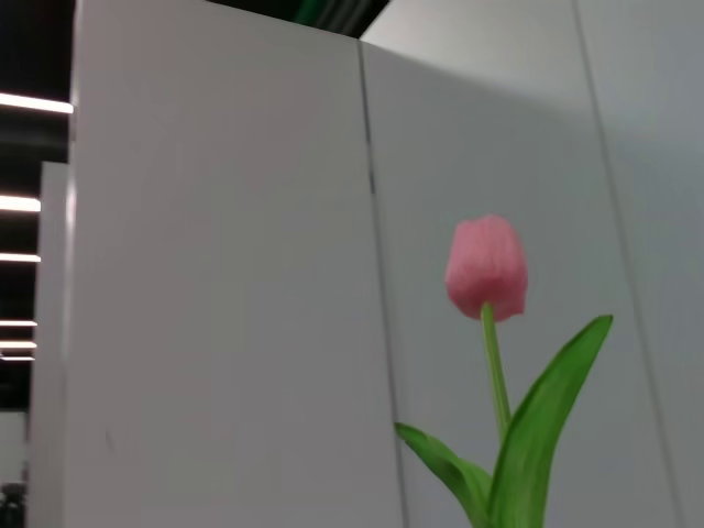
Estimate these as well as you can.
- Could you check which is nearer to the camera, the spot at (433, 120) or the spot at (254, 466)?
- the spot at (254, 466)
- The spot at (46, 256) is how far from the spot at (195, 257)?
- approx. 797 mm
- How far back from the lens is the spot at (581, 229)?
- approx. 857 mm
- Find the distance between the spot at (59, 308) and the camera.
- approx. 1427 mm
- What's the range from the camera to the spot at (195, 257)?
- approx. 811 mm
- Need to know how much deeper the spot at (46, 256) is than the spot at (312, 118).
- approx. 539 mm
- Checking: how far is the spot at (59, 308) from the spot at (254, 466)?
- approx. 825 mm
